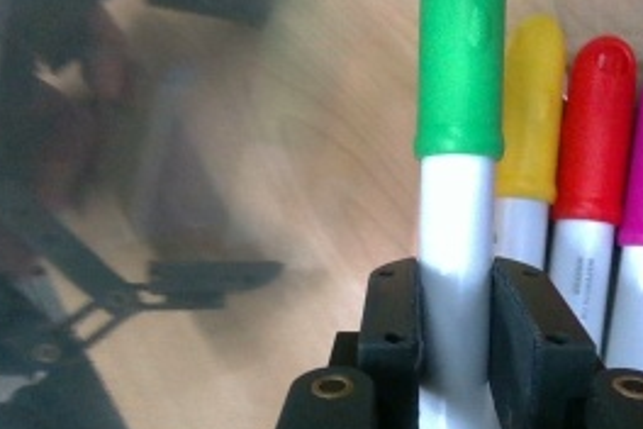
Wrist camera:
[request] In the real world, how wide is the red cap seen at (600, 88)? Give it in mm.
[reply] 16 millimetres.
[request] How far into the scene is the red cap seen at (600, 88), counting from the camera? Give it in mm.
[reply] 128 millimetres.
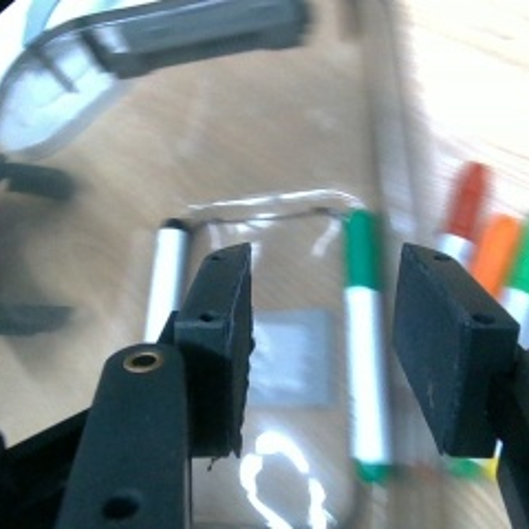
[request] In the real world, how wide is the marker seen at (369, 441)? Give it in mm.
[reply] 17 millimetres.
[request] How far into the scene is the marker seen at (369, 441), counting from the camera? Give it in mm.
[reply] 215 millimetres.
